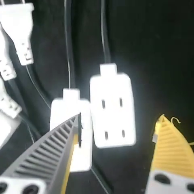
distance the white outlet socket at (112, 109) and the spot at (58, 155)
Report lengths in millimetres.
46 millimetres
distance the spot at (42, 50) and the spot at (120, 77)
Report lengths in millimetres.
62 millimetres
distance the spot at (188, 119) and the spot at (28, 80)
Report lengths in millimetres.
126 millimetres
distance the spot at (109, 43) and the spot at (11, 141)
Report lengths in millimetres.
111 millimetres
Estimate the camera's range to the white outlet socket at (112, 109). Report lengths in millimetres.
121 millimetres
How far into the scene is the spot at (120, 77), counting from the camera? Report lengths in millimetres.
120 millimetres
